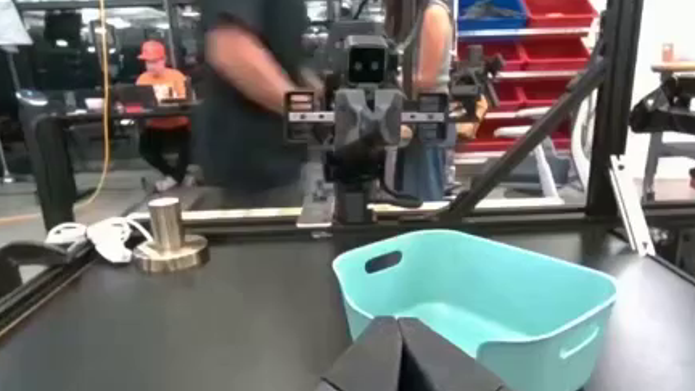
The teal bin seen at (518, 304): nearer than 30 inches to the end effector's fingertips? yes
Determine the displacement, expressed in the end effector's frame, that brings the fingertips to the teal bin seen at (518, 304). right: 6.0 inches, down: 6.5 inches, forward: 14.5 inches
